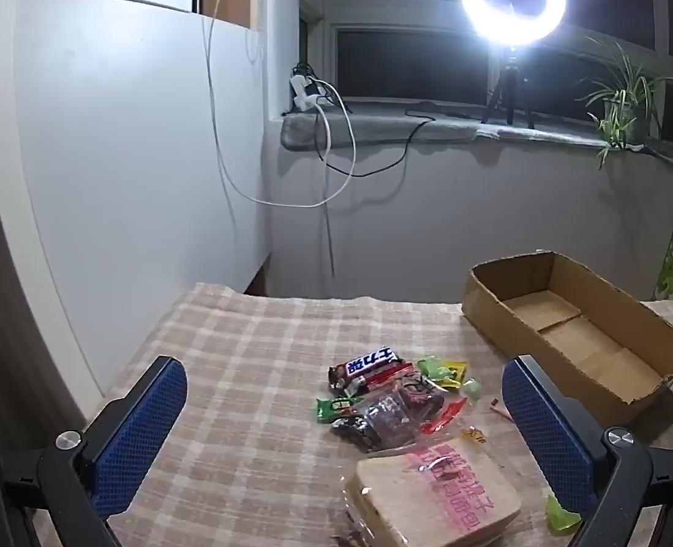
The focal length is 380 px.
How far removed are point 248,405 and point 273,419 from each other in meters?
0.031

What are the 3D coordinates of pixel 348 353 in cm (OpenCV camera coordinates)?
(1.2, 8.5, 39.4)

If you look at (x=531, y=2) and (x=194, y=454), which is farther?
(x=531, y=2)

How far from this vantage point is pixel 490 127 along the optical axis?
0.715 metres

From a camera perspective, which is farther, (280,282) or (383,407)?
(280,282)

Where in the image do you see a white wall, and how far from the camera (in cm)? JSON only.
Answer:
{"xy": [120, 148], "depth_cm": 33.3}

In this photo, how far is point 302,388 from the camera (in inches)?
13.78

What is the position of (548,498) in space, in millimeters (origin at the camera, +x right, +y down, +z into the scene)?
(161, 177, 219)

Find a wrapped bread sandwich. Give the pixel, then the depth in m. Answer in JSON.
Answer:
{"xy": [439, 506], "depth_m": 0.188}

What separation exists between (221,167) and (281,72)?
0.387m

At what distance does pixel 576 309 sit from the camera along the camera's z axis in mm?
434

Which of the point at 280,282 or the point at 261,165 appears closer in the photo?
the point at 261,165

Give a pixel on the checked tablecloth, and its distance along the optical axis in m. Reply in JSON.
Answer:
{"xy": [241, 392], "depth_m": 0.341}

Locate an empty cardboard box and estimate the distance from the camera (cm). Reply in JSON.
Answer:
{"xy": [579, 331], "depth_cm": 39.9}

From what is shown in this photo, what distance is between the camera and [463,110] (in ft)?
4.101

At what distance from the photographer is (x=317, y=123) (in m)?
0.756

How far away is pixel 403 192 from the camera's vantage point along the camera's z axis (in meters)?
0.809

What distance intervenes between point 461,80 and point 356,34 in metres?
0.472

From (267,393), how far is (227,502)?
0.122 meters

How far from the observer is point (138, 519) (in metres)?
0.208

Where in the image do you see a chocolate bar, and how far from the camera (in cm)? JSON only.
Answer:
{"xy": [362, 365], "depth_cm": 35.4}

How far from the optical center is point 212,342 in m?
0.406
